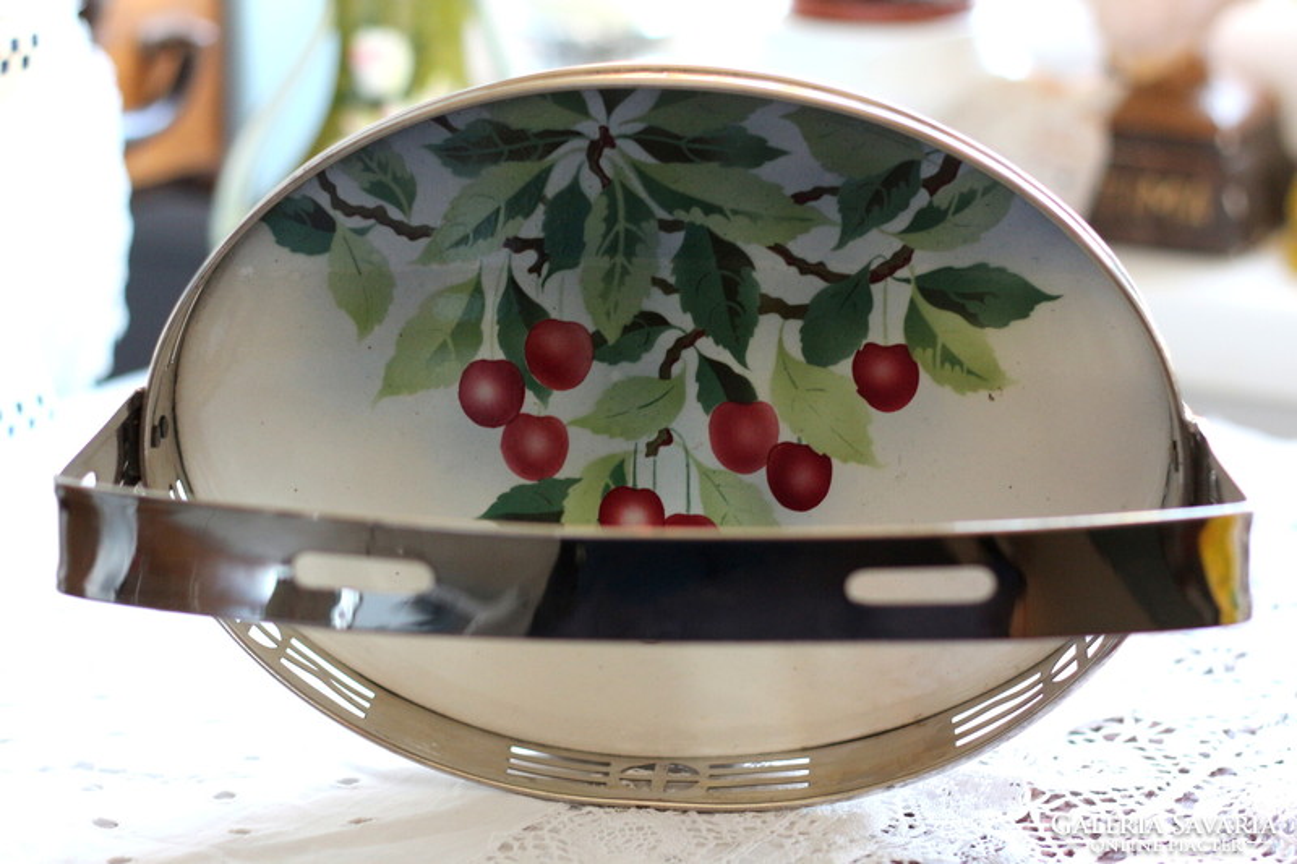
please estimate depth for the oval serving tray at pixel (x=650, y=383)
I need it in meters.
roughly 0.754 meters

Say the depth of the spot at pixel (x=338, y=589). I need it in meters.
roughly 0.634 meters

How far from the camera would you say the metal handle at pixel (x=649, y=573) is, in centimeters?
roughly 61.8 centimeters

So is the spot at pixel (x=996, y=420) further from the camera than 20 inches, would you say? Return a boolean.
true

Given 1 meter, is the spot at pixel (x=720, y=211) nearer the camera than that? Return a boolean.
true

